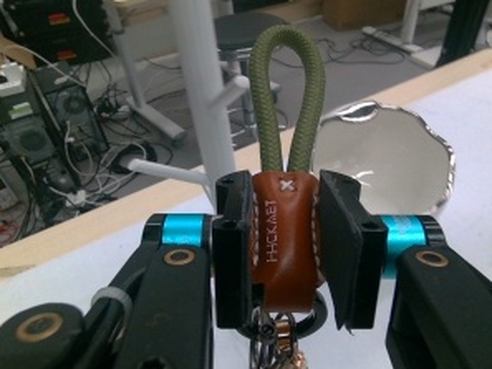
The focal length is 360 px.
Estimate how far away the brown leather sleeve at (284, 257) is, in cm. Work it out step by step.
Actual size ≈ 4.1 cm
Endpoints: (284, 172), (284, 311)
Size in pixels = 311 - 172 = 139 px
Depth = focal length × actual size / size in pixels = 360 × 4.1 / 139 = 10.6 cm
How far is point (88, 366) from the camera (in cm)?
5.6
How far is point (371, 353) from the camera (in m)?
0.276
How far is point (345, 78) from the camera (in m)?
2.032
